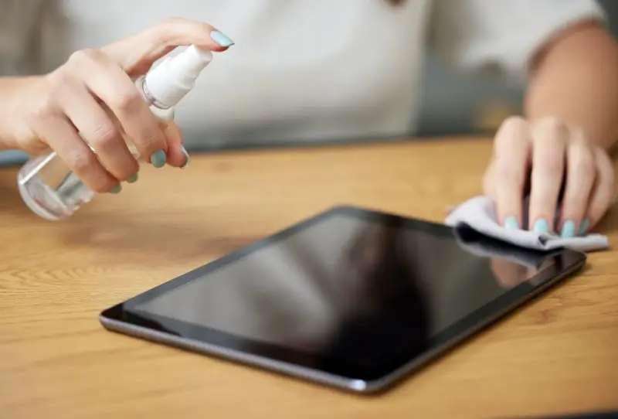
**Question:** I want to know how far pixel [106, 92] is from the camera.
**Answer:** roughly 79.3 cm

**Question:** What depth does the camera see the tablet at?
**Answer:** roughly 72.2 cm

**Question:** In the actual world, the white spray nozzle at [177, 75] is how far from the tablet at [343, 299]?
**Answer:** roughly 17.4 cm

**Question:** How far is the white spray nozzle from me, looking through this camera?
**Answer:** roughly 78.0 cm

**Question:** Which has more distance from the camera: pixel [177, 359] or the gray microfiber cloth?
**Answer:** the gray microfiber cloth

